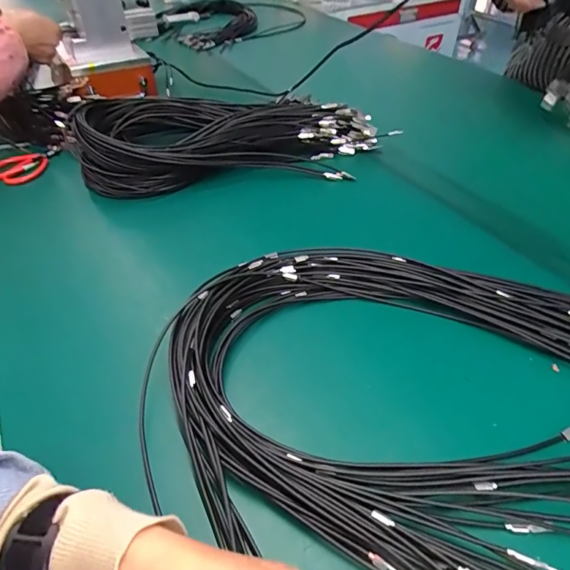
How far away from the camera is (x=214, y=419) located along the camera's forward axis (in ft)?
1.188

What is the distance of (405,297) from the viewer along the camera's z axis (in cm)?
49.5

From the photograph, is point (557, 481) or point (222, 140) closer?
point (557, 481)

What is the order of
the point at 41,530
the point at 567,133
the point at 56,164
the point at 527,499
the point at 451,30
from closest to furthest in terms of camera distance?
the point at 41,530
the point at 527,499
the point at 56,164
the point at 567,133
the point at 451,30

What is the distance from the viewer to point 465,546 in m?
0.305

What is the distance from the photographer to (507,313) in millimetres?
459

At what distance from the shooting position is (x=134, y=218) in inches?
27.82

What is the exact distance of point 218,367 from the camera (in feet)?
1.387

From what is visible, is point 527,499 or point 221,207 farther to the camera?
point 221,207

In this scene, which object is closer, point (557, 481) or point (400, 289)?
point (557, 481)

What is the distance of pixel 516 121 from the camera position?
2.874ft

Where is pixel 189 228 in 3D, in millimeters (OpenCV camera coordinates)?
(-160, -95, 702)

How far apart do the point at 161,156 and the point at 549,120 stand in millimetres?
761

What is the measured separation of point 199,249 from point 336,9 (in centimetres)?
138.5

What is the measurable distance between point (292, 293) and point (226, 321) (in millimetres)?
89

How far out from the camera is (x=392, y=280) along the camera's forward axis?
0.494 meters

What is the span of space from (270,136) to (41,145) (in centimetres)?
42.8

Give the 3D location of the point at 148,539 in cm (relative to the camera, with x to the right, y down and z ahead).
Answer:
(-7.5, 14.1, 23.2)

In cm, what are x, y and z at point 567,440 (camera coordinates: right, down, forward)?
(25.0, 13.7, 37.1)

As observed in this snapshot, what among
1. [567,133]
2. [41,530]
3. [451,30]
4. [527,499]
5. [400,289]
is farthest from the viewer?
[451,30]

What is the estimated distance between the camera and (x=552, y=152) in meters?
0.852

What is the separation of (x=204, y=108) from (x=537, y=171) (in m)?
0.680

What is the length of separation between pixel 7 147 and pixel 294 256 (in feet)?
2.018
